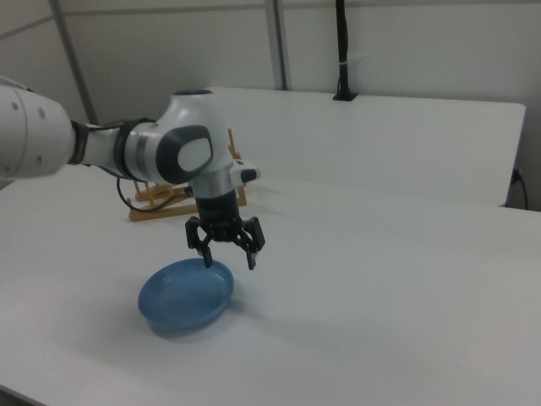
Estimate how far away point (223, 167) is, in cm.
87.7
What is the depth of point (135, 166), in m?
0.801
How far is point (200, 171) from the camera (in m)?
0.872
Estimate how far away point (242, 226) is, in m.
0.939
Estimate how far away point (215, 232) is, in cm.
95.5
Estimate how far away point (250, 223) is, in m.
0.922
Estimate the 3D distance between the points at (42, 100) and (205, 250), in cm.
46.2
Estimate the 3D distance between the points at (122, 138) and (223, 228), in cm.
24.9
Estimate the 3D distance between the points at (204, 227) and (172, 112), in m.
0.245
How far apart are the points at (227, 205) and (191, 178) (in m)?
0.082
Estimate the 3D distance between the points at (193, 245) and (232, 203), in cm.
13.3
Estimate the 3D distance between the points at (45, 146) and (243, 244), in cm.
43.1
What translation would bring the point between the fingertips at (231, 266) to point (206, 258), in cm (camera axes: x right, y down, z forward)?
-4.7, -1.7, -0.1
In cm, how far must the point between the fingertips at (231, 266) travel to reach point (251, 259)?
5.5
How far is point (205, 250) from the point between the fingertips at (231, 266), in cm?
5.8
